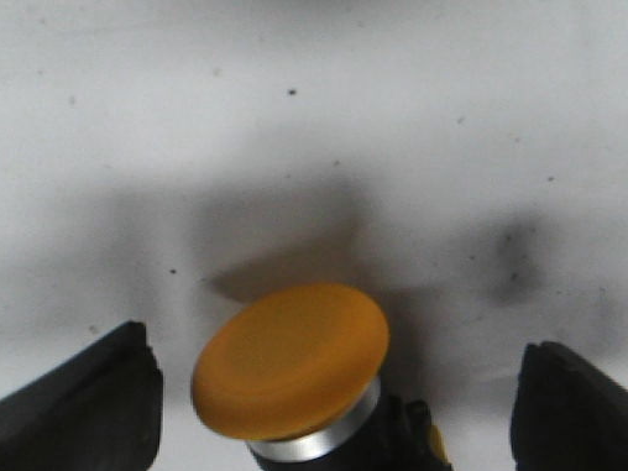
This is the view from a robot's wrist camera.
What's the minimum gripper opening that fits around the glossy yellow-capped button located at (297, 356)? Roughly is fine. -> 4 centimetres
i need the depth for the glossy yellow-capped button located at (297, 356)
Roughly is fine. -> 11 centimetres
